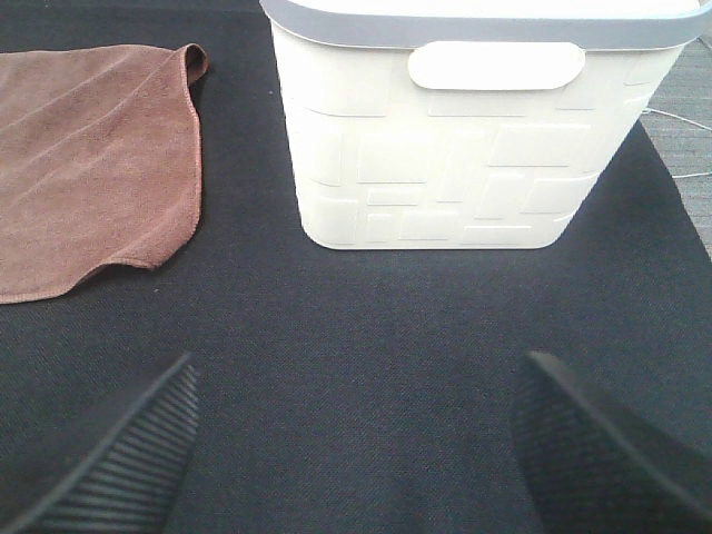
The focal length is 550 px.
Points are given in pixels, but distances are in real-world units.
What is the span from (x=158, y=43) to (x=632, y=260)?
516 millimetres

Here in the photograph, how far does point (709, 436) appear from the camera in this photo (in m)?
0.365

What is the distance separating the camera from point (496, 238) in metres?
0.436

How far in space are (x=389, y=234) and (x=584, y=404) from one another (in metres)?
0.332

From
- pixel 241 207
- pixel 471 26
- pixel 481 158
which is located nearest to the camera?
pixel 471 26

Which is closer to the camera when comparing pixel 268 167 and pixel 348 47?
pixel 348 47

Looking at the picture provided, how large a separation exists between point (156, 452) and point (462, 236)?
0.354 m

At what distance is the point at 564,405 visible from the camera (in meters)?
0.100

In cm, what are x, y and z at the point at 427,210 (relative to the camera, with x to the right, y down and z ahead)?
(5.1, -2.7, 40.1)

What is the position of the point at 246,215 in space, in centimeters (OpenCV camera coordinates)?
(-9.1, -2.7, 46.2)

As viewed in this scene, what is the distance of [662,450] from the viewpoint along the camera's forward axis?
3.26 inches

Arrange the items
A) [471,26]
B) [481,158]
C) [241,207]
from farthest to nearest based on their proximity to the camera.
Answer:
[241,207], [481,158], [471,26]

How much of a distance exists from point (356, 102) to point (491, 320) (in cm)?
19.6

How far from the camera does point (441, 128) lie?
0.330 meters

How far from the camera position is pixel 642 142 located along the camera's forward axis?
54.6cm

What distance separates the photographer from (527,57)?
280mm

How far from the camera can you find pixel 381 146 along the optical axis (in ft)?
1.120

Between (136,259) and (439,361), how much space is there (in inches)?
9.21

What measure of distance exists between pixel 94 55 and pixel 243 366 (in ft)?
1.308

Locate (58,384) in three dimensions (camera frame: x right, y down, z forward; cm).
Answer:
(-19.3, 8.9, 36.4)

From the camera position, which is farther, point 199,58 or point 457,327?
point 199,58

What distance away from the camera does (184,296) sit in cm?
41.1
